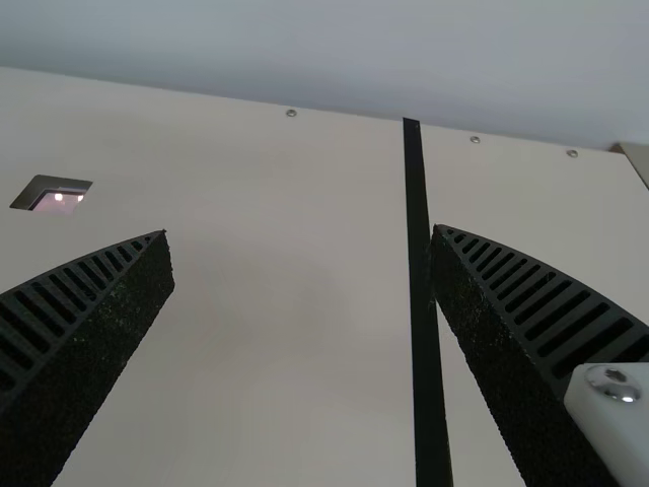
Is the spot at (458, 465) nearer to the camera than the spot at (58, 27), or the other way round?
the spot at (458, 465)
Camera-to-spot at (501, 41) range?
52.0 cm
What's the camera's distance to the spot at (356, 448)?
29.2 cm
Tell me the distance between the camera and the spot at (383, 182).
48.0 cm
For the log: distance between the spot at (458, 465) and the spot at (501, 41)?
50.5 cm
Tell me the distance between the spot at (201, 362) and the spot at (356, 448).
13.8 cm
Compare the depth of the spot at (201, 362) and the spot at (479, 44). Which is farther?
the spot at (479, 44)
